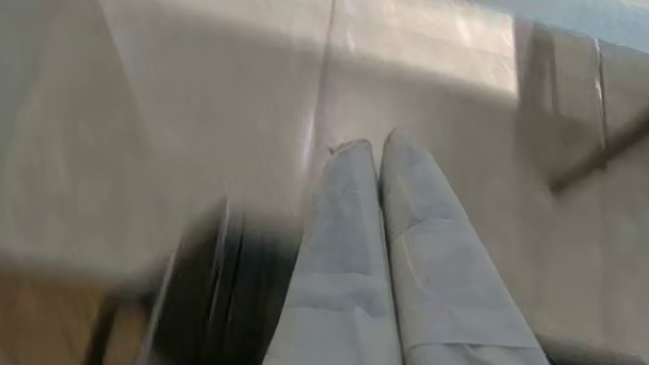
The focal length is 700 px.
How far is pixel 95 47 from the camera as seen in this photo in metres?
1.29

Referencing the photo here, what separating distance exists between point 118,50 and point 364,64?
0.48 m

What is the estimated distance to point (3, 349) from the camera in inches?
40.31

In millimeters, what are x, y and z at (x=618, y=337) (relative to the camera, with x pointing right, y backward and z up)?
(564, -1325, -297)

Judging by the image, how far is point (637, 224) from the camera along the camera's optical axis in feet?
4.68

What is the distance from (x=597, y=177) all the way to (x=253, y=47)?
75.1 centimetres

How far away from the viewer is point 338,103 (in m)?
1.37

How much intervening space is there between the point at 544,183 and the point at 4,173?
101.6 centimetres

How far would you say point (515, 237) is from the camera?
1.35m

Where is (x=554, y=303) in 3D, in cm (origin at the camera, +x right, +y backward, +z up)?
(43.9, -132.3, -23.0)

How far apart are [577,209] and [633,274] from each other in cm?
16.8

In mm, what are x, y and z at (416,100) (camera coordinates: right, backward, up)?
(186, -1412, 167)

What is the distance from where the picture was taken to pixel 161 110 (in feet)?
4.19

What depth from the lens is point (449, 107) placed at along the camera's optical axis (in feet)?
4.67

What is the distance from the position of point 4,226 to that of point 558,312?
1.01m

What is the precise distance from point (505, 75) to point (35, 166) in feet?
3.11

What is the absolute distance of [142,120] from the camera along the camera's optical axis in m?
1.26

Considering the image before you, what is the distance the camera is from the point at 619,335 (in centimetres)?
133.1
